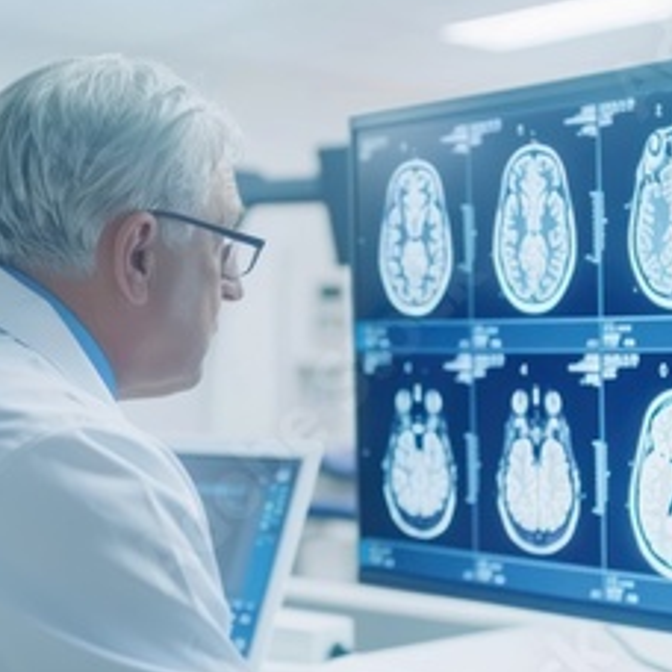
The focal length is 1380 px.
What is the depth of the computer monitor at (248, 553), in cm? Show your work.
Edges: (189, 444), (256, 664)
Physical span ≈ 21.6 cm
Span in the image = √((256 - 189)² + (664 - 444)²) = 230 px
Distance = focal length · physical span / span in the image = 1380 · 21.6 / 230 = 129.6 cm
